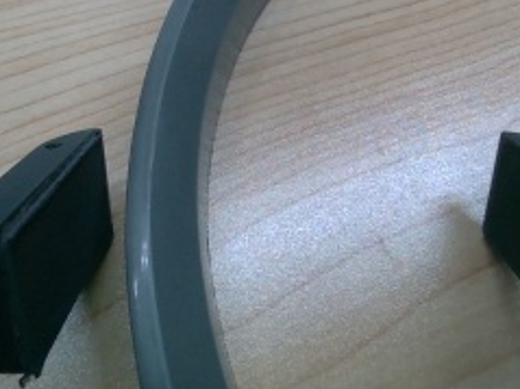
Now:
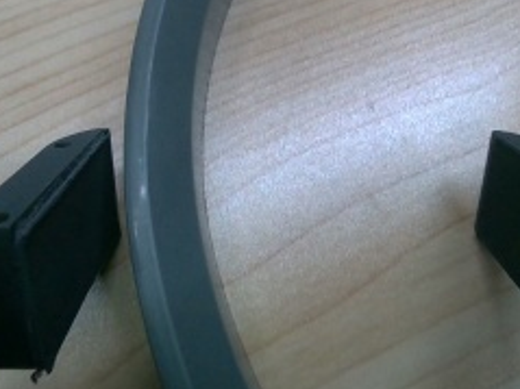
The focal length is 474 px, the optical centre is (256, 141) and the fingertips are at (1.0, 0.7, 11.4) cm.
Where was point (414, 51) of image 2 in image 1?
[424, 98]
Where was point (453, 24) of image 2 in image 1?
[462, 74]
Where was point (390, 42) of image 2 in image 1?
[399, 89]
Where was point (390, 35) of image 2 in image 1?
[399, 83]
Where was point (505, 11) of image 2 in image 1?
[514, 64]
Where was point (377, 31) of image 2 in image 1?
[386, 78]
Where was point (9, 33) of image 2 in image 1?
[24, 69]
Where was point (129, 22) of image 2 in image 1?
[140, 63]
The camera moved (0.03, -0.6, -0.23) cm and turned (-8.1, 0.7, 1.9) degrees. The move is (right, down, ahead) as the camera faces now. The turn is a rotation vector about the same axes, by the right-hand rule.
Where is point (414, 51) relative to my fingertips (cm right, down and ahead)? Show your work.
Match in image 1: (424, 98)
Lens distortion: small
Without the rotation = (424, 98) rotated by (8.1, -0.7, -1.9) degrees = (419, 24)
Disparity in y = 24 - 51 = -27 px
Pixels from centre = 24 - 141 = -117 px
Depth = (focal length * move down - pixels from centre * move ahead) / disparity = (474 * (-0.6) - (-117) * (-0.23)) / (-27) = (-284.4 - 26.91) / (-27) = -311.31 / (-27) = 11.5 cm
Right of the camera = (x - centre x) * depth / focal length = (414 - 256) * 11.5 / 474 = 3.8 cm
Down from the camera = (y - centre y) * depth / focal length = (51 - 141) * 11.5 / 474 = -2.2 cm
Offset = (right, down, depth) - fingertips = (3.8, -2.2, 11.5) - (1.0, 0.7, 11.4) = (2.8, -2.9, 0.1) cm
Is that point where the fingertips would close? no
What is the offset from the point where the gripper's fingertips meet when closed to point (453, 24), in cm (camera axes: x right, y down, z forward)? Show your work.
Match in image 1: (462, 74)
Lens distortion: small
Without the rotation = (462, 74) rotated by (8.1, -0.7, -1.9) degrees = (458, -3)
Disparity in y = -3 - 24 = -27 px
Pixels from centre = -3 - 141 = -144 px
Depth = (focal length * move down - pixels from centre * move ahead) / disparity = (474 * (-0.6) - (-144) * (-0.23)) / (-27) = (-284.4 - 33.12) / (-27) = -317.52 / (-27) = 11.8 cm
Right of the camera = (x - centre x) * depth / focal length = (453 - 256) * 11.8 / 474 = 4.9 cm
Down from the camera = (y - centre y) * depth / focal length = (24 - 141) * 11.8 / 474 = -2.9 cm
Offset = (right, down, depth) - fingertips = (4.9, -2.9, 11.8) - (1.0, 0.7, 11.4) = (3.9, -3.6, 0.4) cm
Is that point where the fingertips would close? no
